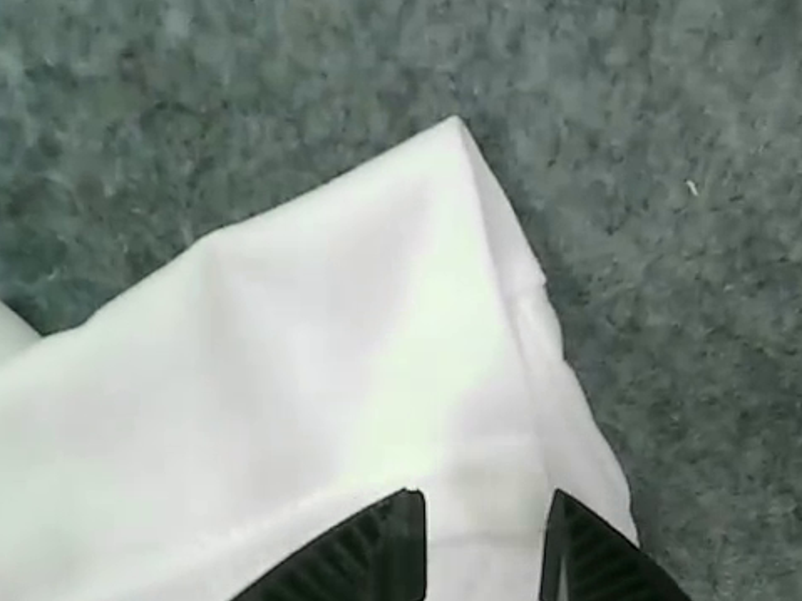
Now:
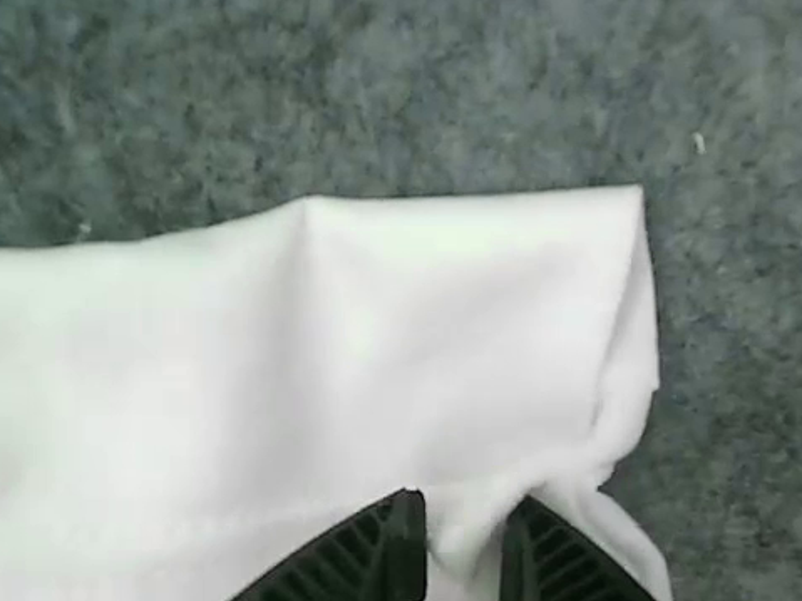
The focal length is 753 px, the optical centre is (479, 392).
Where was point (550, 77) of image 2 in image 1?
[563, 154]
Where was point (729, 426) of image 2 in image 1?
[755, 418]
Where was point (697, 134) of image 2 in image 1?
[689, 181]
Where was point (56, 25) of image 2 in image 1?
[172, 170]
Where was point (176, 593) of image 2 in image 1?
out of view
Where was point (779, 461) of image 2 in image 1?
out of view
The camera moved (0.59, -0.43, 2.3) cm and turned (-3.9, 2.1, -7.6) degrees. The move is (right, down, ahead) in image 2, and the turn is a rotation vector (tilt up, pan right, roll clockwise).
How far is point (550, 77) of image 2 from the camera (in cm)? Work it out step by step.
In image 1: (563, 154)
Lens distortion: small
With the camera's turn undone = (563, 154) rotated by (3.9, -2.1, 7.6) degrees = (572, 109)
Shift in y = 109 - 77 = 32 px
Pixels from centre = 109 - 392 = -283 px
Depth = (focal length * move down - pixels from centre * move ahead) / shift = (753 * (-0.43) - (-283) * 2.3) / 32 = (-323.79 - (-650.9)) / 32 = 327.11 / 32 = 10.2 cm
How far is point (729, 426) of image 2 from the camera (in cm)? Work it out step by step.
In image 1: (755, 418)
Lens distortion: small
With the camera's turn undone = (755, 418) rotated by (3.9, -2.1, 7.6) degrees = (721, 401)
Shift in y = 401 - 426 = -25 px
Pixels from centre = 401 - 392 = 9 px
Depth = (focal length * move down - pixels from centre * move ahead) / shift = (753 * (-0.43) - 9 * 2.3) / (-25) = (-323.79 - 20.7) / (-25) = -344.49 / (-25) = 13.8 cm
